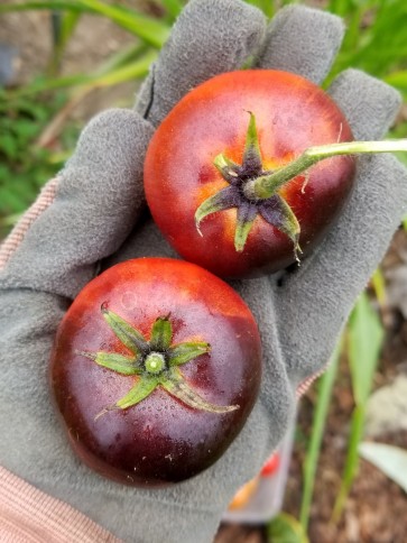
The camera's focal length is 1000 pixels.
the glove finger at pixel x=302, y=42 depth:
31.7 centimetres
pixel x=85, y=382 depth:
26.2 centimetres
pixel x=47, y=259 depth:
30.1 centimetres
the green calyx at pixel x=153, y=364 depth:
24.8 centimetres
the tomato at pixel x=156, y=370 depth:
24.9 centimetres
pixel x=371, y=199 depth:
31.1 centimetres
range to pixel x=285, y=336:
31.5 centimetres
